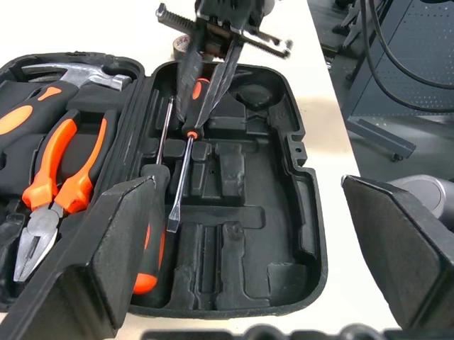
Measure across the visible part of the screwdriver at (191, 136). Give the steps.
Physical size ≈ 12.2 cm
Edges: (170, 232), (204, 79)
Size in pixels = √((204 − 170)² + (232 − 79)²) = 157 px
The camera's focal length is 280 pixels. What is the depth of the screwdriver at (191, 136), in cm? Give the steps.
Depth = focal length × physical size ÷ size in pixels = 280 × 12.2 ÷ 157 = 21.8 cm
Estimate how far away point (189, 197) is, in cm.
20.5
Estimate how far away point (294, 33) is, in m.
0.410
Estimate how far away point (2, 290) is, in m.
0.152
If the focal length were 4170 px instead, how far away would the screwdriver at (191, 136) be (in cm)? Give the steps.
Depth = focal length × physical size ÷ size in pixels = 4170 × 12.2 ÷ 157 = 324.0 cm
